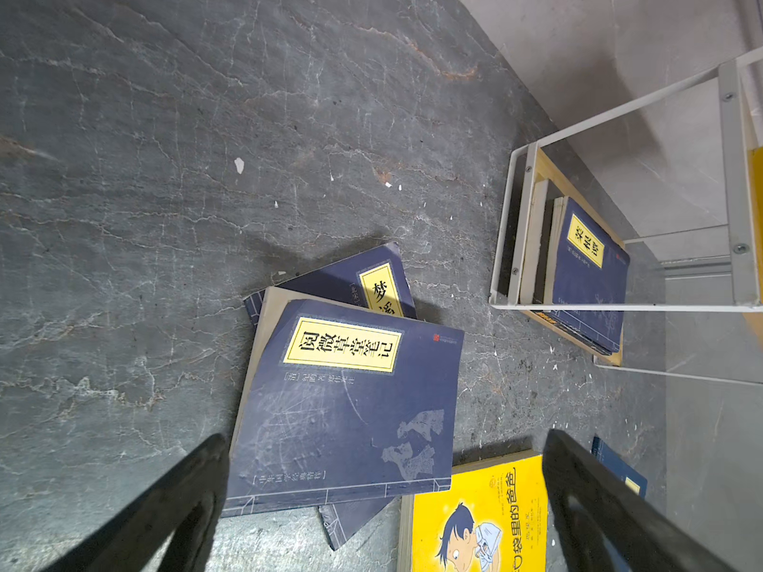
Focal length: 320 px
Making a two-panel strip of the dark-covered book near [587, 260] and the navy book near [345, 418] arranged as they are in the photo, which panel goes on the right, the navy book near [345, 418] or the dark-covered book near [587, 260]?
The dark-covered book
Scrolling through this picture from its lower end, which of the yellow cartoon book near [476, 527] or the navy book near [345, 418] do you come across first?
The yellow cartoon book
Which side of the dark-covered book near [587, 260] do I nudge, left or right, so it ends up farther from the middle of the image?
Left
